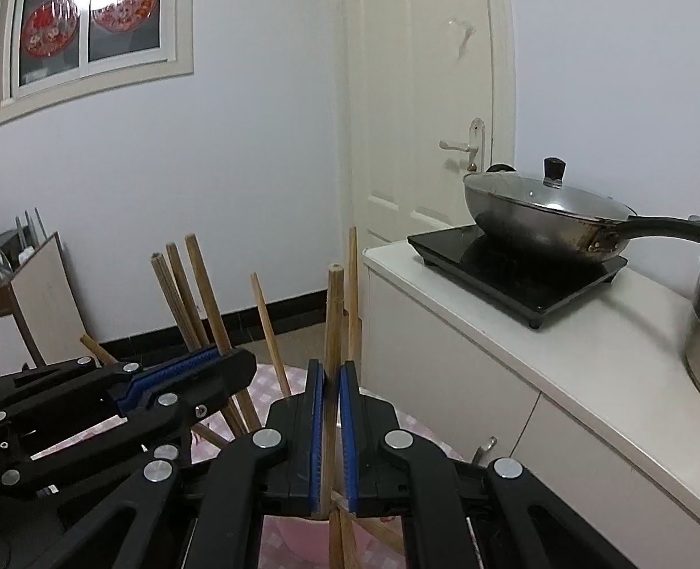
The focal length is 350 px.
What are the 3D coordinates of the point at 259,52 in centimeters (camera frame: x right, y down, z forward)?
(-37.8, -100.7, 125.5)

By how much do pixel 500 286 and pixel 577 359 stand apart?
0.141 m

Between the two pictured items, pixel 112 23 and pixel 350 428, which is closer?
pixel 350 428

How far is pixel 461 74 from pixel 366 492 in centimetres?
107.4

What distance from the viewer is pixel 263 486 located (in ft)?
0.217

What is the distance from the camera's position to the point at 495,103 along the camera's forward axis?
786 mm

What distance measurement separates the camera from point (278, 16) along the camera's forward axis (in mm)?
1210

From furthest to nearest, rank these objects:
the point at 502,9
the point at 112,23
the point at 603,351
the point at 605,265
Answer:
the point at 112,23 → the point at 502,9 → the point at 605,265 → the point at 603,351

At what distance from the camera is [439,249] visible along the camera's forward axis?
1.749 ft

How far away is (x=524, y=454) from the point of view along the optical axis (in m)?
0.359

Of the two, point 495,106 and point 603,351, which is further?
point 495,106

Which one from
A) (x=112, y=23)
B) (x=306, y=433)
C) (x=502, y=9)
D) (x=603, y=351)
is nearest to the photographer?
(x=306, y=433)

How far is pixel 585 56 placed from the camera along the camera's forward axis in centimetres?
51.5

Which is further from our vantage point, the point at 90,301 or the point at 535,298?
the point at 90,301

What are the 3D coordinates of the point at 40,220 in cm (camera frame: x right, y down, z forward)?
(-133.2, -27.9, 106.7)

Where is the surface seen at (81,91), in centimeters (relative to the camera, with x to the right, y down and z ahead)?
(-108.9, -80.3, 97.0)

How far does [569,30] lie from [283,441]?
35.72 inches

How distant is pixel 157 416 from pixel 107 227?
5.077 ft

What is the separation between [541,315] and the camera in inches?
14.87

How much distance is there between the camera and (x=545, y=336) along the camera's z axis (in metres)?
0.390

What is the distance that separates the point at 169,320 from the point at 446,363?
1.476m

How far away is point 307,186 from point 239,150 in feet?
1.201

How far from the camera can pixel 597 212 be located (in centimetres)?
43.8
